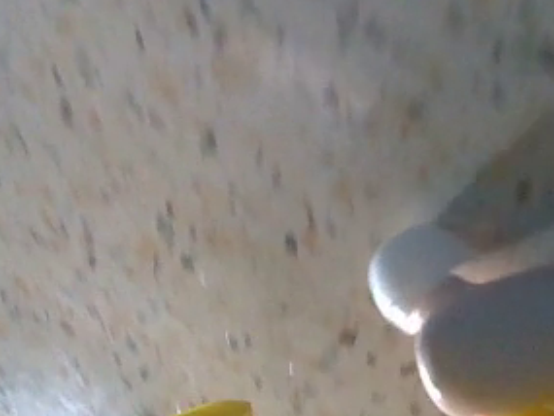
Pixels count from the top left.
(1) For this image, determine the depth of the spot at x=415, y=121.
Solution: Close to 84 millimetres.
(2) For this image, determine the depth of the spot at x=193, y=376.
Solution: Close to 125 millimetres.
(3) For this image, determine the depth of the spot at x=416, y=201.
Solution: Close to 89 millimetres.
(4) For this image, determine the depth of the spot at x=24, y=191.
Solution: Close to 125 millimetres.
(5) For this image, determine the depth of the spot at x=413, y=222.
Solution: Close to 90 millimetres.
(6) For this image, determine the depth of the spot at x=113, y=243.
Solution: Close to 120 millimetres.
